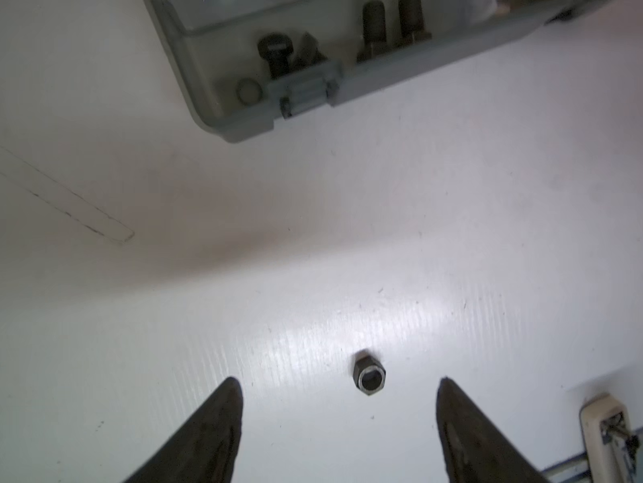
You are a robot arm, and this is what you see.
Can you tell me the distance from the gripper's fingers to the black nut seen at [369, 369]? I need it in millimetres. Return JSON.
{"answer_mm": 98}
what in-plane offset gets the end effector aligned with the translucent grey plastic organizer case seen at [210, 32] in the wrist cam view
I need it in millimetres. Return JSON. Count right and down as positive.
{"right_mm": -75, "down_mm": -118}
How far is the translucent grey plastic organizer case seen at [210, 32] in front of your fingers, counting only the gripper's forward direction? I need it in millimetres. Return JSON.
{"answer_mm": 129}
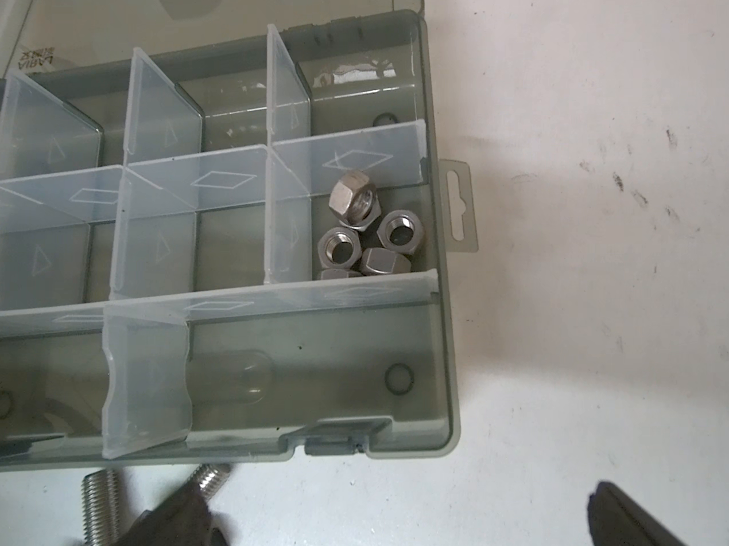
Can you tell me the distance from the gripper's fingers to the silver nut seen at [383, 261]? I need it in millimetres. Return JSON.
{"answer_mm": 117}
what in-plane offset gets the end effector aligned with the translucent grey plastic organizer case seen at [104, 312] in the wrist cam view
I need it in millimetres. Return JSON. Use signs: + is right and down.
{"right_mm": -127, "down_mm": -4}
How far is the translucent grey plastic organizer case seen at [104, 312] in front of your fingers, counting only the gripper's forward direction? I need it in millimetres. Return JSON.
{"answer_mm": 84}
